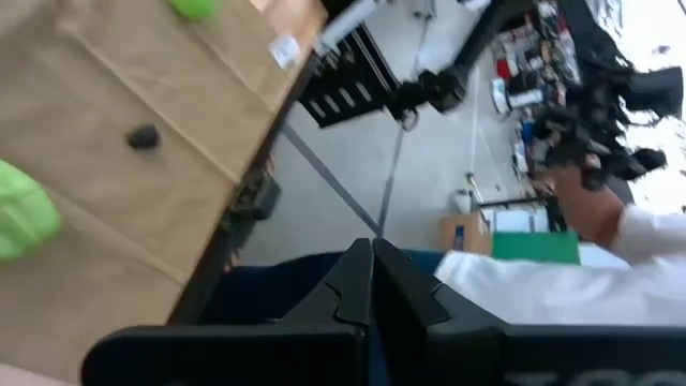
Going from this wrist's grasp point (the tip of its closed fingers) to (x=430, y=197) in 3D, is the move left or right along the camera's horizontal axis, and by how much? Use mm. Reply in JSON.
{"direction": "right", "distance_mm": 745}

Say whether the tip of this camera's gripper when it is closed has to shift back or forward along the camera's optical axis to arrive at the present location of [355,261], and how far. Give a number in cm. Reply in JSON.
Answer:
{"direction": "back", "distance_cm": 2.2}

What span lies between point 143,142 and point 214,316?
7.79 inches

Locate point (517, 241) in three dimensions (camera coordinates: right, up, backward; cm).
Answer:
(144.5, -38.2, -290.3)

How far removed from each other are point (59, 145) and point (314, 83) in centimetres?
54.8

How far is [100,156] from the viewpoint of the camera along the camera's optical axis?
0.980ft

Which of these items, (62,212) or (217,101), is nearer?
(62,212)

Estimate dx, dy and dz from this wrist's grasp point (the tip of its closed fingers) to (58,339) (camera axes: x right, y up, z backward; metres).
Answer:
(-0.226, -0.089, -0.150)

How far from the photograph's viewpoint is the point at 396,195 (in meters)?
2.546

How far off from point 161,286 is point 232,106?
222 mm

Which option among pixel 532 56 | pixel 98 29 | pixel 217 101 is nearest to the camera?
pixel 98 29

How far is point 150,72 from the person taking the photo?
34.6 cm

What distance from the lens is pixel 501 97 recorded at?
5658 mm

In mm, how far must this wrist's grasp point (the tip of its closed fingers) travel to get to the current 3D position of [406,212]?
2587

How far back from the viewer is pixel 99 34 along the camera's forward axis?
31.2cm

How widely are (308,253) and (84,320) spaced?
143.4 centimetres

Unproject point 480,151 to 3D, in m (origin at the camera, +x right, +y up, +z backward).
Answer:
(1.821, 0.597, -4.652)

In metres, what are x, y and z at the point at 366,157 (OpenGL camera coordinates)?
(0.138, 0.256, -2.281)

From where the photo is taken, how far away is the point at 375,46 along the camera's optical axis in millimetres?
736

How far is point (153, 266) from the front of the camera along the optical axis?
12.70 inches

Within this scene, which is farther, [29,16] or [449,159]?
[449,159]

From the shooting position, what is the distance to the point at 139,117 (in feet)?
1.088

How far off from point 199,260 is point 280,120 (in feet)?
0.741

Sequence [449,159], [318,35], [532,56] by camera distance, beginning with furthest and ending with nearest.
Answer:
[532,56]
[449,159]
[318,35]

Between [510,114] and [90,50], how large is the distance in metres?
6.305

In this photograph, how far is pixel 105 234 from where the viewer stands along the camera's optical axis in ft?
0.965

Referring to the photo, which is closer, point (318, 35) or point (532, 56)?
point (318, 35)
